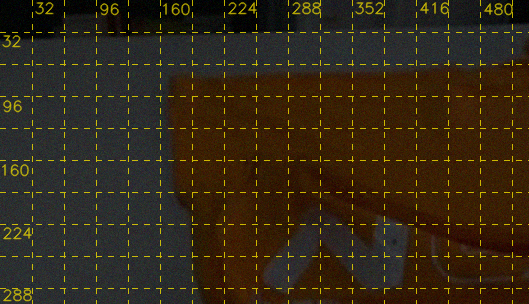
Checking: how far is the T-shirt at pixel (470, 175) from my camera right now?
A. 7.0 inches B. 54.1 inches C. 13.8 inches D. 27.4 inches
C
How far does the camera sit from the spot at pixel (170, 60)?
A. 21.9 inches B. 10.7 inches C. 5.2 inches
A
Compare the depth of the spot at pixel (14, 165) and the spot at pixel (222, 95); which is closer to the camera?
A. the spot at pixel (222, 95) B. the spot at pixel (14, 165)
B
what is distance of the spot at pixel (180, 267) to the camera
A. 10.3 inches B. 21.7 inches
A
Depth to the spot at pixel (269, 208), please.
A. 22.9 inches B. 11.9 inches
B
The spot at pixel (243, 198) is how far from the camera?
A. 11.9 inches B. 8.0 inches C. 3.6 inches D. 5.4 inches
A
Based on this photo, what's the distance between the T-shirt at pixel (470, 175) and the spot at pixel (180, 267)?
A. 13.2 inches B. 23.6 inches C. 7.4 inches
C
